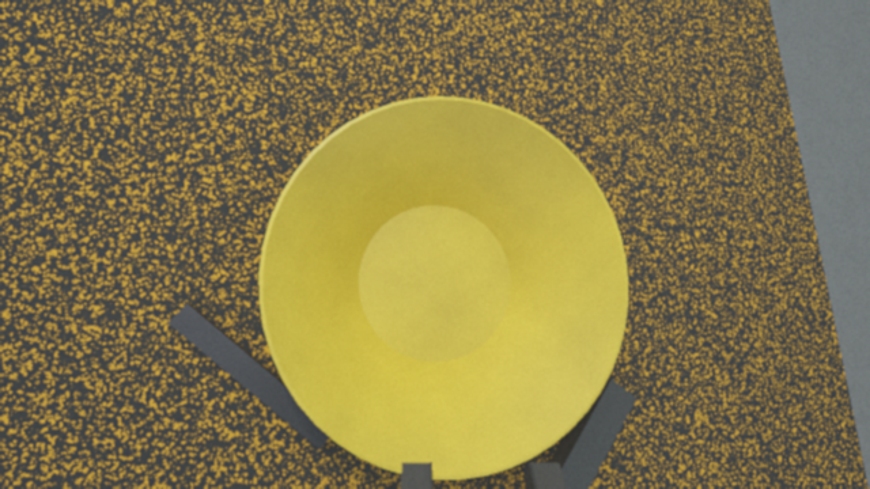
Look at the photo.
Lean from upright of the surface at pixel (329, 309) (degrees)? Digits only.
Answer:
41
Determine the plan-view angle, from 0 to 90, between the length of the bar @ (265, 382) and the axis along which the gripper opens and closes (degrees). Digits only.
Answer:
40
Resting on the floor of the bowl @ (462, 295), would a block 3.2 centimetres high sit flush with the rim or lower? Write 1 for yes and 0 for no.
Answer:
1
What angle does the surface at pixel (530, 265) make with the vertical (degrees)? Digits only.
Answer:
41
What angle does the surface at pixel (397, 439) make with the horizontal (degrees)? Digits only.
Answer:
50
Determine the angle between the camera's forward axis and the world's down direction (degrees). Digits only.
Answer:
15
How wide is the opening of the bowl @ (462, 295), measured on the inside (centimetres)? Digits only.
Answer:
17.6
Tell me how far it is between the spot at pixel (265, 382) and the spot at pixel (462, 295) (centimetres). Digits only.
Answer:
11.6
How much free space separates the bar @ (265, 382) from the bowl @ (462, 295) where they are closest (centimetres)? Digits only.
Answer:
3.6
